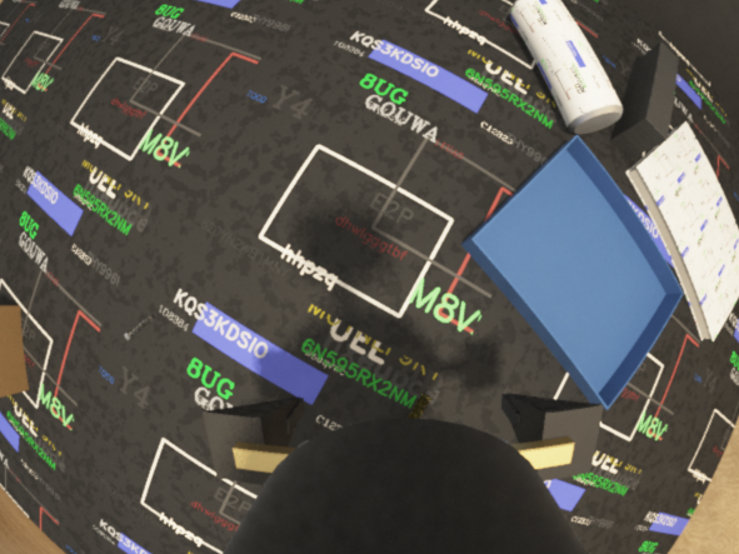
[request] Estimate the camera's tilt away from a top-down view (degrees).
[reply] 5
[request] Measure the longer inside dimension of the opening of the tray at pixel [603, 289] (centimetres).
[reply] 17.1
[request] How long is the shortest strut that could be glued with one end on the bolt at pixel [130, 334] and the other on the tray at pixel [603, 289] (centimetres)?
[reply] 23.0
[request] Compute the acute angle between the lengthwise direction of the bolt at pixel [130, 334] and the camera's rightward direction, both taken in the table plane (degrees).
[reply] 33
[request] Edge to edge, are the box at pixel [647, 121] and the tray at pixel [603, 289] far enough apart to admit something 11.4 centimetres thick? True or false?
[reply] False
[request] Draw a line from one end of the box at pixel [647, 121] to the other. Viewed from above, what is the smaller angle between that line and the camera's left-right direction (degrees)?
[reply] 58
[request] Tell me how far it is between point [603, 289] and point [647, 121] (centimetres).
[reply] 14.9
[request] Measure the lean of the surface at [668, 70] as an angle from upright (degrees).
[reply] 90
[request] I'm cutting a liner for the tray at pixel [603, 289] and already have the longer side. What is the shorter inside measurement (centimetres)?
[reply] 13.0
